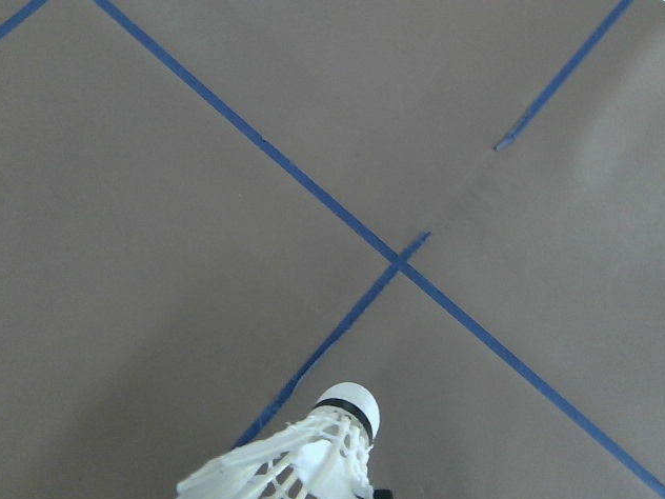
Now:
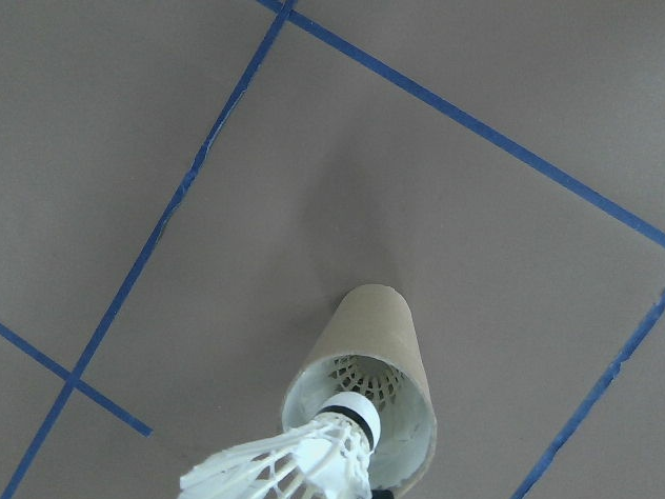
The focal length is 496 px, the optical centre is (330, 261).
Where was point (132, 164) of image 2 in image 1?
[211, 391]
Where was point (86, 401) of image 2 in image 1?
out of view
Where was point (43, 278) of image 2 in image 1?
out of view
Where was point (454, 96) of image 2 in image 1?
[549, 379]
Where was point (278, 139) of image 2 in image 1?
[379, 391]
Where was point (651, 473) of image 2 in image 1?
out of view
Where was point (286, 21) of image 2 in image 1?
[403, 276]
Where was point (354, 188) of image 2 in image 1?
[449, 456]
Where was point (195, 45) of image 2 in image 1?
[307, 279]
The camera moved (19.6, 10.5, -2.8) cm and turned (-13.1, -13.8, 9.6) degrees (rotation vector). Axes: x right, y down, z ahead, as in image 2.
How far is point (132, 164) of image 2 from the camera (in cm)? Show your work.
In image 1: (211, 391)
Lens distortion: small
With the camera's turn undone = (211, 391) rotated by (13.1, 13.8, -9.6) degrees = (347, 280)
Shift in x = 347 - 132 = 215 px
Pixels from centre = 347 - 330 = 17 px
Depth = (focal length * move right - pixels from centre * move ahead) / shift = (496 * 19.6 - 17 * (-2.8)) / 215 = (9721.6 - (-47.6)) / 215 = 9769.2 / 215 = 45.4 cm
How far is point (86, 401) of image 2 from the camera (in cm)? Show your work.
In image 1: out of view, so can't triangulate
Depth: about 47.3 cm
